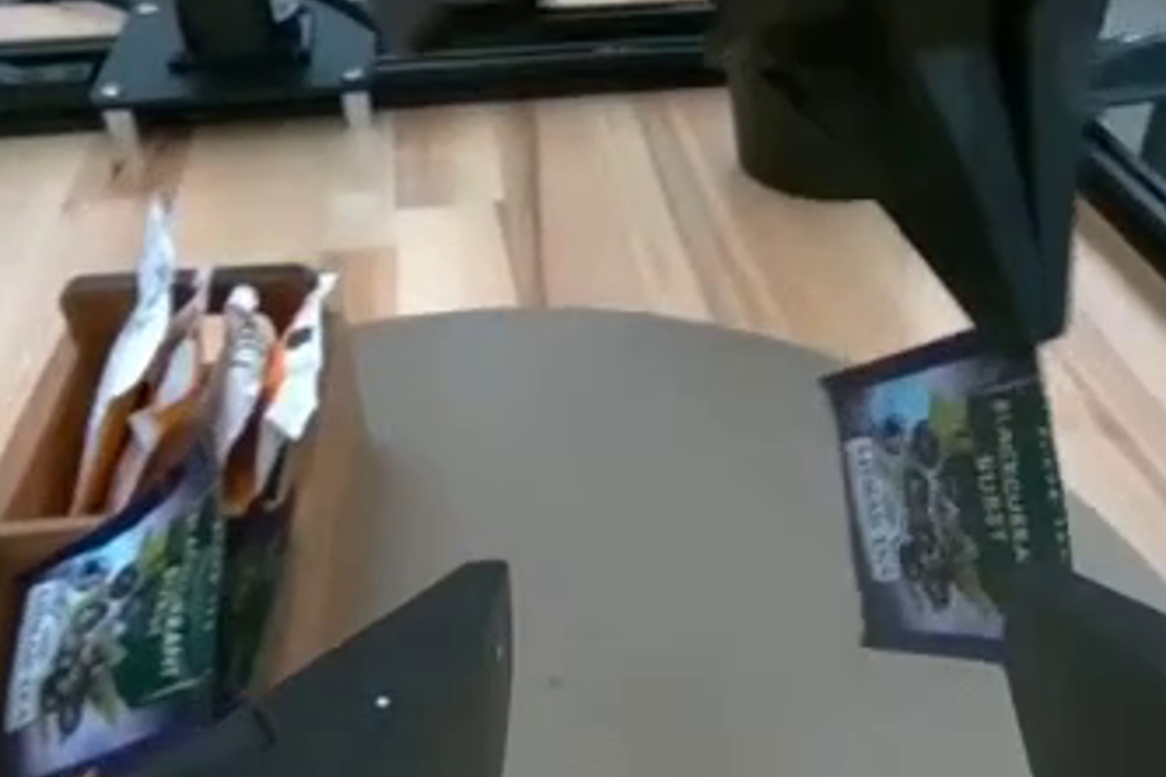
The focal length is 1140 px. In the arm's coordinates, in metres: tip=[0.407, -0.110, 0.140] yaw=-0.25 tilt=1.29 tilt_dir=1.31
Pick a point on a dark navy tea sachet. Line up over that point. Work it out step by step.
Dark navy tea sachet: at (950, 495)
Going straight down, the gripper lands: below the image
Error right in the image ≈ 0.043 m
Error up in the image ≈ 0.083 m
Image right, in the arm's axes = (cos(yaw), sin(yaw)) = (cos(-0.25), sin(-0.25)) = (0.969, -0.247)
Image up, in the arm's axes = (-sin(yaw), cos(yaw)) = (0.247, 0.969)
Move = error right * image right + error up * image up = 0.043 * (0.969, -0.247) + 0.083 * (0.247, 0.969) = (0.062, 0.070) m
Goal = tip + move = (0.407, -0.110) + (0.062, 0.070) = (0.469, -0.040) m
Length of the move = sqrt(0.062^2 + 0.070^2) = 0.094 m
Already lined up (within 0.02 m)? 0.094 >= 0.02, so no
